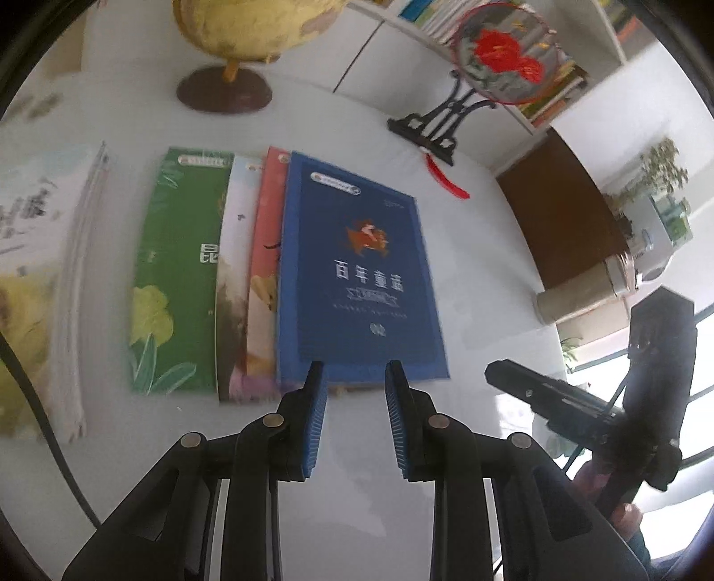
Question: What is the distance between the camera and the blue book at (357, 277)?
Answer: 23.3 cm

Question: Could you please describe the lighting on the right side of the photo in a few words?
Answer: Bright light from the windows

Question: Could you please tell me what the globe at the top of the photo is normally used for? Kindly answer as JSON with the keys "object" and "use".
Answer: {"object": "globe", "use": "showing the geography of the world"}

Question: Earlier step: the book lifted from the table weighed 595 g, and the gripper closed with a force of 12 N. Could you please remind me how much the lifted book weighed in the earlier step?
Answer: The lifted book weighed 595 g.

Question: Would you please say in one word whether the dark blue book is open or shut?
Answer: Shut

